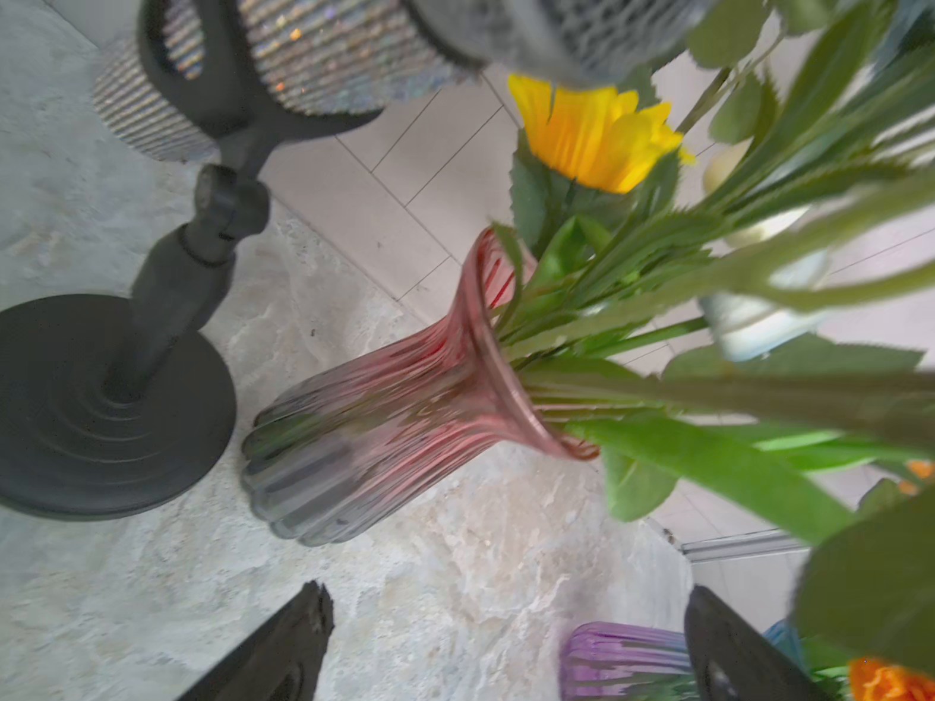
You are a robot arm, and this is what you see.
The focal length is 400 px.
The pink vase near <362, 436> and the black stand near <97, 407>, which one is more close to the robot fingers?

the pink vase

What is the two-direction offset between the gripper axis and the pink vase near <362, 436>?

2.9 inches to the left; 1.2 inches down

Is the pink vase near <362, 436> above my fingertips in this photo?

yes

